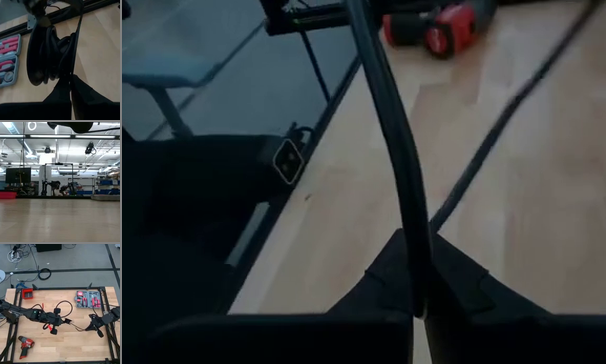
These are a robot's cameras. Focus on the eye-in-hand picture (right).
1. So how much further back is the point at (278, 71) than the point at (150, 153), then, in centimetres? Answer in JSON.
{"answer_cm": 152.6}
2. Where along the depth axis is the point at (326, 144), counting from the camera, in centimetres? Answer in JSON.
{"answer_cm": 46.0}
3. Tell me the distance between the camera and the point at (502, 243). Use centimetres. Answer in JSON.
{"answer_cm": 29.8}
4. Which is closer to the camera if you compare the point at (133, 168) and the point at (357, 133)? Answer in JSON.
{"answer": "point at (357, 133)"}
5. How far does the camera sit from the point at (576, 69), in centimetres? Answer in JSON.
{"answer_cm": 42.4}
